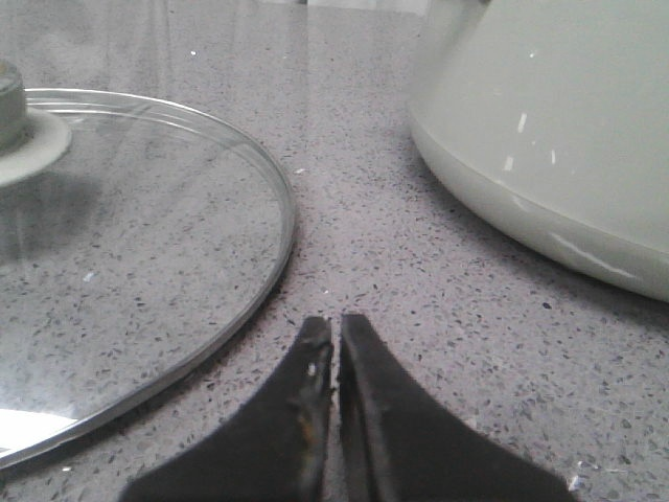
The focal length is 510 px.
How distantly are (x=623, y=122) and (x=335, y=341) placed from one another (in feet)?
0.366

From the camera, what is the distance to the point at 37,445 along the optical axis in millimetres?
137

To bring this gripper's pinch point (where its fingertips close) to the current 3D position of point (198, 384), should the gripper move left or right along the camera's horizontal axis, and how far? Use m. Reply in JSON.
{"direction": "left", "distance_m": 0.042}

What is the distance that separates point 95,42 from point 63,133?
10.57 inches

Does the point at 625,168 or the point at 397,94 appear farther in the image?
the point at 397,94

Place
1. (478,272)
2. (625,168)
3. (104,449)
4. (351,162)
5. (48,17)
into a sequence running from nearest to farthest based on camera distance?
1. (104,449)
2. (625,168)
3. (478,272)
4. (351,162)
5. (48,17)

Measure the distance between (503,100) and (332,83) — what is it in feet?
0.742

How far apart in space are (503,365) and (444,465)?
130mm

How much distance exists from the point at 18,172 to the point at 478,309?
173 mm

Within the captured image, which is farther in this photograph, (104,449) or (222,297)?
(222,297)

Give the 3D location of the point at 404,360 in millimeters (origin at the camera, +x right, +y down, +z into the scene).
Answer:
(23, 44, 176)

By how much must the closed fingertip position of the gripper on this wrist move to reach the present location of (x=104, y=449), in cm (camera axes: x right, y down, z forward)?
(-6.2, 2.6, 2.5)

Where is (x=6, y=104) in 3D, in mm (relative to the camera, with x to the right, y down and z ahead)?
(-115, -44, 182)

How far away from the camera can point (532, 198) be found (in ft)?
0.629

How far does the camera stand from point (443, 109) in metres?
0.221

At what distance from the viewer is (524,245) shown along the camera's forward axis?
0.220m

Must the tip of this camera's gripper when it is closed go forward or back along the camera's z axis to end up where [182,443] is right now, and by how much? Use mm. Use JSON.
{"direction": "forward", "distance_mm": 28}

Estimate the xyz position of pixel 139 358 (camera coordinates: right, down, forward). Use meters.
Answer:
(-0.063, 0.041, 0.167)

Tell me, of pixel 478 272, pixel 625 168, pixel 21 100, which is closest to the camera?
pixel 625 168

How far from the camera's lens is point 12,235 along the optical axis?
21.2 cm

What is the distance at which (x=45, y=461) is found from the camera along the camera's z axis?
0.449 ft

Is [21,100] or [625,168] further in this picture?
[21,100]

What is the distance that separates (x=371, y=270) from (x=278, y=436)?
14.9 cm

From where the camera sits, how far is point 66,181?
0.249 meters

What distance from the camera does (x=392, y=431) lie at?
67 mm

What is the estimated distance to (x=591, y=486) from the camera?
0.472ft

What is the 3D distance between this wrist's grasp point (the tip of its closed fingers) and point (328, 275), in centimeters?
9.3
